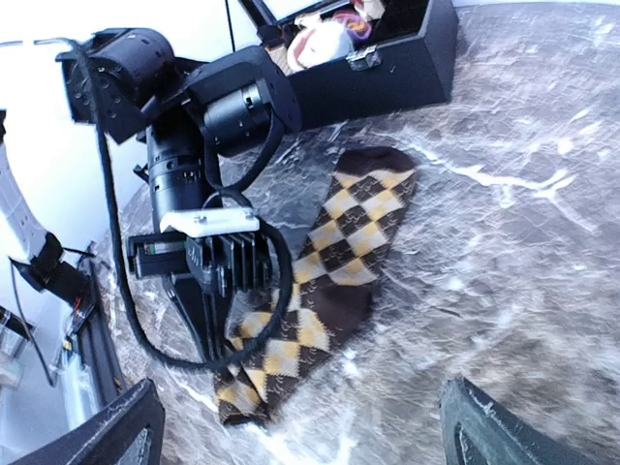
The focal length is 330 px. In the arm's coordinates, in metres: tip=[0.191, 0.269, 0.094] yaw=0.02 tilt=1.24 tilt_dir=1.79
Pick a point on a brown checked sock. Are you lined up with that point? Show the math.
Brown checked sock: pixel (336, 268)
Where the gripper would land, going straight down: (389, 430)
Error right in the picture ~ -0.024 m
Error up in the picture ~ 0.117 m
Picture right, in the arm's axes = (cos(yaw), sin(yaw)) = (cos(0.02), sin(0.02)) = (1.000, 0.020)
Picture up, in the arm's axes = (-sin(yaw), cos(yaw)) = (-0.020, 1.000)
Move = error right * picture right + error up * picture up = -0.024 * (1.000, 0.020) + 0.117 * (-0.020, 1.000) = (-0.026, 0.117) m
Target = tip + move = (0.191, 0.269) + (-0.026, 0.117) = (0.165, 0.386) m
Distance to move = sqrt((-0.026)**2 + 0.117**2) = 0.120 m
Lined up (within 0.02 m)? 0.120 >= 0.02, so no
